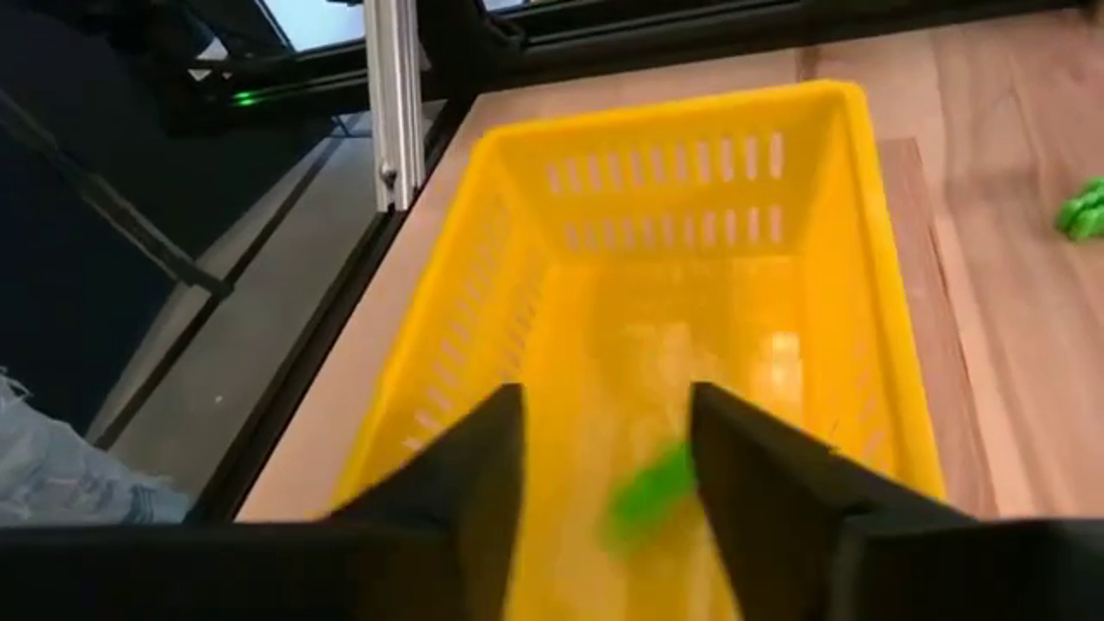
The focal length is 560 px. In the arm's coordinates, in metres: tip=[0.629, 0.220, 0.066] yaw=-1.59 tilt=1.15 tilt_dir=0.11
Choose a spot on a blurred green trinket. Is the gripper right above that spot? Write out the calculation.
Blurred green trinket: pixel (651, 497)
Going straight down, the gripper lands at: (664, 525)
Error right in the picture ≈ -0.002 m
Error up in the picture ≈ 0.008 m
Picture right, in the arm's axes = (cos(yaw), sin(yaw)) = (cos(-1.59), sin(-1.59)) = (-0.019, -1.000)
Picture up, in the arm's axes = (-sin(yaw), cos(yaw)) = (1.000, -0.019)
Move = error right × picture right + error up × picture up = -0.002 × (-0.019, -1.000) + 0.008 × (1.000, -0.019) = (0.008, 0.002) m
New position = tip + move = (0.629, 0.220) + (0.008, 0.002) = (0.637, 0.222) m
Distance to move = √(0.008² + 0.002²) = 0.008 m
Lined up (within 0.02 m)? 0.008 < 0.02, so yes
